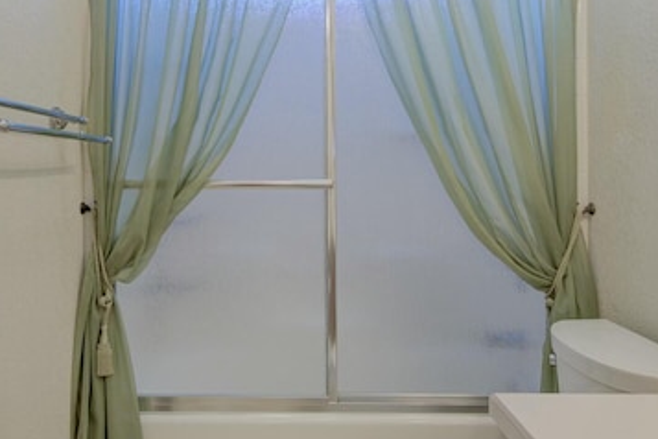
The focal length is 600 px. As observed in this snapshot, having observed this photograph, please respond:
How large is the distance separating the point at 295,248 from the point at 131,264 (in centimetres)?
54

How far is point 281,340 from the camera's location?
2049 millimetres

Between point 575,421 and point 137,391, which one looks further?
point 137,391

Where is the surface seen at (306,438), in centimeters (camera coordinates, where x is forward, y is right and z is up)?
(198, -8, -68)

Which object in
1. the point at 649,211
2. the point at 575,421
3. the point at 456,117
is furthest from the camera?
the point at 456,117

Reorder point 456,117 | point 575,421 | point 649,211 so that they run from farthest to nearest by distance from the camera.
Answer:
point 456,117 → point 649,211 → point 575,421

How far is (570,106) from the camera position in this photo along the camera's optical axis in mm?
1951

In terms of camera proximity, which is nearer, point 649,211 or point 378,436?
point 649,211

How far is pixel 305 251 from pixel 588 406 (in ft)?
3.80

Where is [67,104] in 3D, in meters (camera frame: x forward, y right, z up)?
(1.66, -0.77, 0.34)

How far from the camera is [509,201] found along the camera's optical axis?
6.45 ft

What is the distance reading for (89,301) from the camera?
5.99 feet

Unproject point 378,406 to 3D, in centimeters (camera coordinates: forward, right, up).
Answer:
(207, 15, -60)

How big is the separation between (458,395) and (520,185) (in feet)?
2.37

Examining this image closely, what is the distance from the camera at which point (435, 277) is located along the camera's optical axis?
208 cm

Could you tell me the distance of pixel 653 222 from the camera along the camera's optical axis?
1.61m

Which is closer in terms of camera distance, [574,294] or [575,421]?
[575,421]

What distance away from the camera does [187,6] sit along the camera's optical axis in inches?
71.2

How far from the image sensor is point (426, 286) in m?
2.08

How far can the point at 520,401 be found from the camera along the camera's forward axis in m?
1.00

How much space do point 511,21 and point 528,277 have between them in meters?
0.81

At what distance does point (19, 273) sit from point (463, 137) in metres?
1.34

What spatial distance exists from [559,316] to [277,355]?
890 millimetres
